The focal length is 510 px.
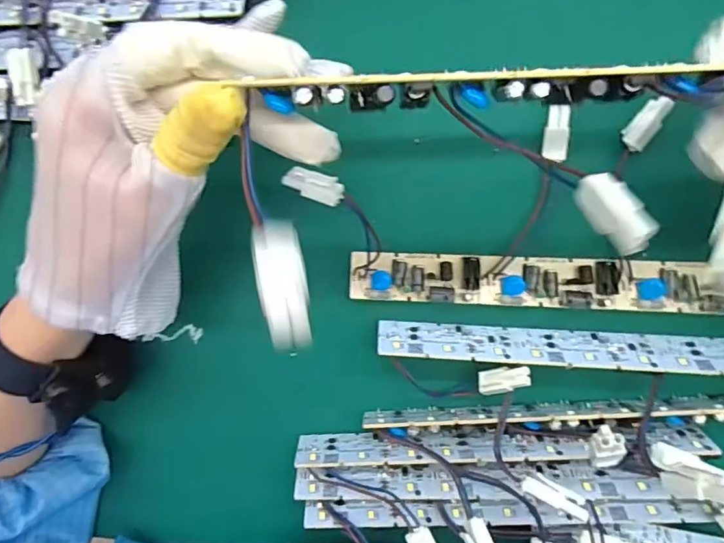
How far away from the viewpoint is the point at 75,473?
0.243m

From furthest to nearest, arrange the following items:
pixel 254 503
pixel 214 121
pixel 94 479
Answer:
pixel 254 503, pixel 94 479, pixel 214 121

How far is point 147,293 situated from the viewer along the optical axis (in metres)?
0.191

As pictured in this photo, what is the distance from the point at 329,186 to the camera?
21.5 cm

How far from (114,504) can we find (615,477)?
0.257 m

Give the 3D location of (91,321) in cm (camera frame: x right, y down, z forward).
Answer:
(-10.2, 1.9, 18.8)

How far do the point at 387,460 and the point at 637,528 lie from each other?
126 millimetres

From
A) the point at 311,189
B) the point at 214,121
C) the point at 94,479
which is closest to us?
the point at 214,121

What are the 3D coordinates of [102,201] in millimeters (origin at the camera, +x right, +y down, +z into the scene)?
(-86, -23, 163)

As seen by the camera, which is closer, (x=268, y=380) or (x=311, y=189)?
(x=311, y=189)

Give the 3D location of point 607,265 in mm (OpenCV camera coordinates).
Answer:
(117, -3, 254)

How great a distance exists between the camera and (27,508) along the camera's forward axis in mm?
223

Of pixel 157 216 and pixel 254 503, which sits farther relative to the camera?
pixel 254 503

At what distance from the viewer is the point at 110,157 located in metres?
0.164

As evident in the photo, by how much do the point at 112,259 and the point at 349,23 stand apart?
17.7 centimetres

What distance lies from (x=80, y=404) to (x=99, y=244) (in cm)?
9.5

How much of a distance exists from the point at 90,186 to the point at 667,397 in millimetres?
271

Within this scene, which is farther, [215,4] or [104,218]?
[215,4]

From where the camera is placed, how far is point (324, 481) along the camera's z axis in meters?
0.256

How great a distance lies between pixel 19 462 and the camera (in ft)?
0.778

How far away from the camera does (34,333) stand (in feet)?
0.669

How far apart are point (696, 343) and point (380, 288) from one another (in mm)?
150

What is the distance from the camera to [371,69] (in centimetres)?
27.5
